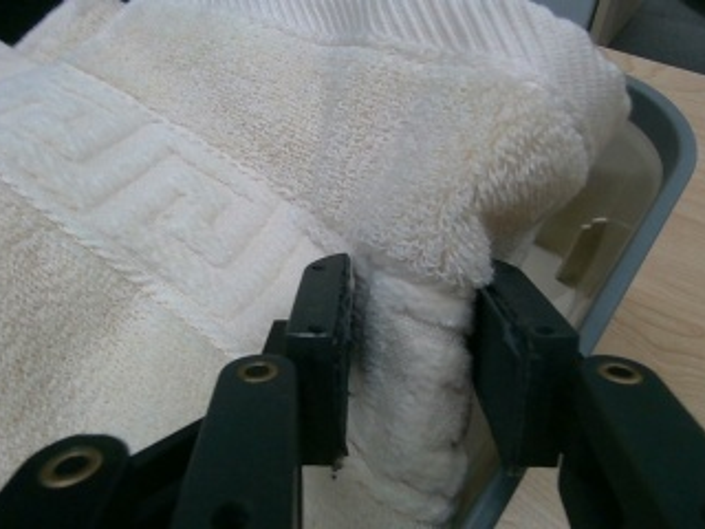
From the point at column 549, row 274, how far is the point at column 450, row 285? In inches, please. ~5.5in
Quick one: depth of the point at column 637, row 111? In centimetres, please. ~15.3cm
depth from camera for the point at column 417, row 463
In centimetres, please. ~8.6cm
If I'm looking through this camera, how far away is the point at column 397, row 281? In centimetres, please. ~9.1cm
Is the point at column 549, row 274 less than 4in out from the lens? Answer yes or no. No
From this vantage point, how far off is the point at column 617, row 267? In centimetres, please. ~11.4cm
